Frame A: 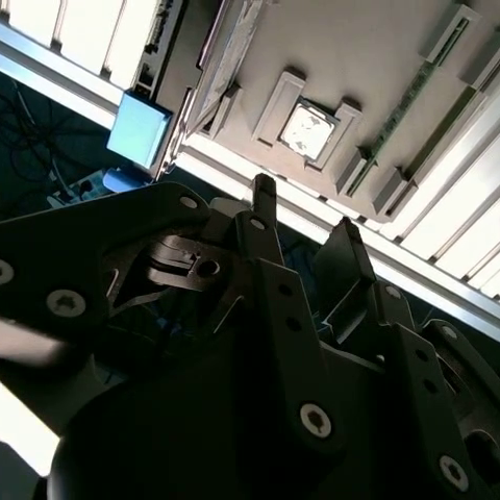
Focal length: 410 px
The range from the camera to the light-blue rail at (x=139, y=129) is 17.0 cm.
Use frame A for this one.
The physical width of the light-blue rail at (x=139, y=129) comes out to 2.1 cm.
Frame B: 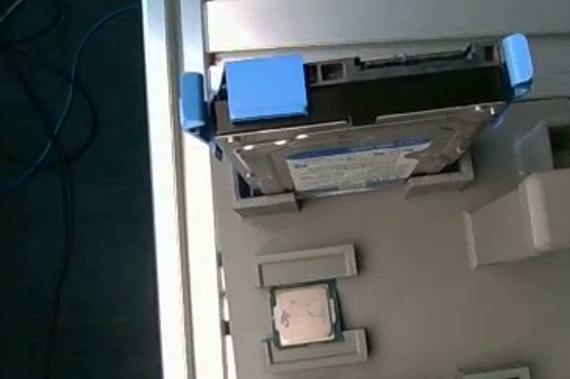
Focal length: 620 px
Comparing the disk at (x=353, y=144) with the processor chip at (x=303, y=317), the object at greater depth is the processor chip.
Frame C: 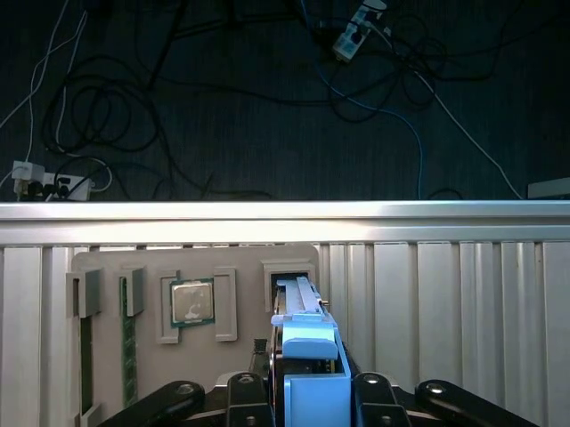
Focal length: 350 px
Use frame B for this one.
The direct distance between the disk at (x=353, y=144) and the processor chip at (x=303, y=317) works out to 13.5 cm.
